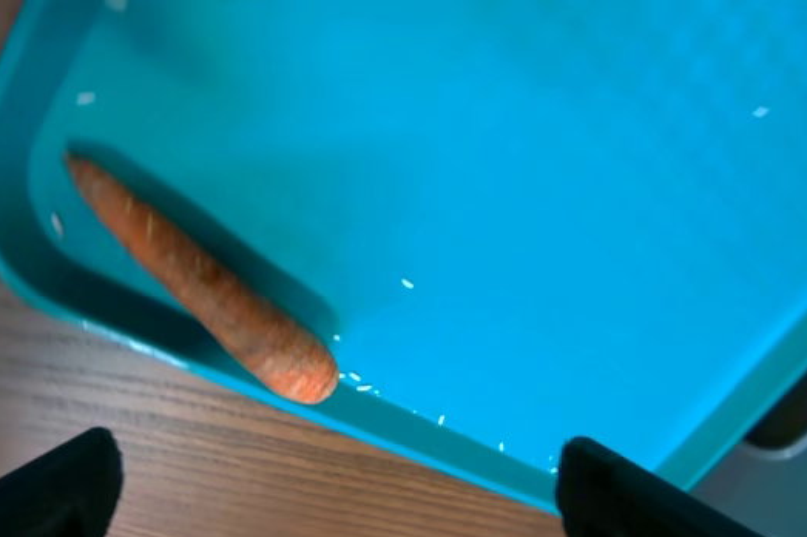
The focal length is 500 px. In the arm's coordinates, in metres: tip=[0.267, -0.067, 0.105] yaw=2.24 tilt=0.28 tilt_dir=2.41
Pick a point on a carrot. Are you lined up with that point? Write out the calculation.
Carrot: at (193, 278)
Where the gripper would land: (260, 254)
Error right in the picture: about -0.025 m
Error up in the picture: about 0.001 m
Picture right, in the arm's axes = (cos(yaw), sin(yaw)) = (cos(2.24), sin(2.24)) = (-0.620, 0.784)
Picture up, in the arm's axes = (-sin(yaw), cos(yaw)) = (-0.784, -0.620)
Move = error right * picture right + error up * picture up = -0.025 * (-0.620, 0.784) + 0.001 * (-0.784, -0.620) = (0.015, -0.020) m
Goal = tip + move = (0.267, -0.067) + (0.015, -0.020) = (0.282, -0.087) m
Length of the move = sqrt(0.015^2 + (-0.020)^2) = 0.025 m
Lined up (within 0.02 m)? 0.025 >= 0.02, so no
